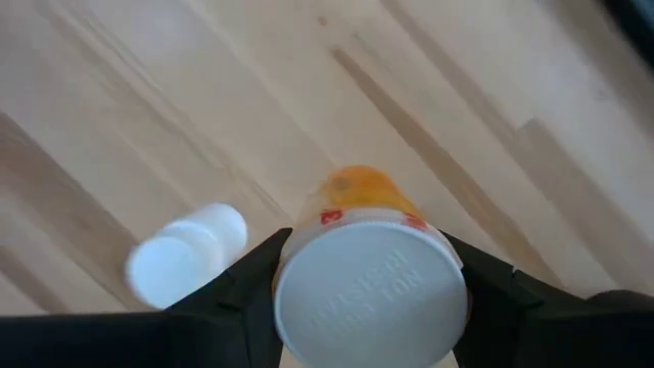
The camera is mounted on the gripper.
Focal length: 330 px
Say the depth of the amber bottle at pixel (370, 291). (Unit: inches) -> 2.7 inches
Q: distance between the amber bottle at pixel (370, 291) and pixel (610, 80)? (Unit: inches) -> 9.1 inches
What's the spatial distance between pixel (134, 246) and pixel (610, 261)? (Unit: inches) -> 12.7 inches
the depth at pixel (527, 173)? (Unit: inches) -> 8.4 inches
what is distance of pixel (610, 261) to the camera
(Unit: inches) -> 8.7 inches
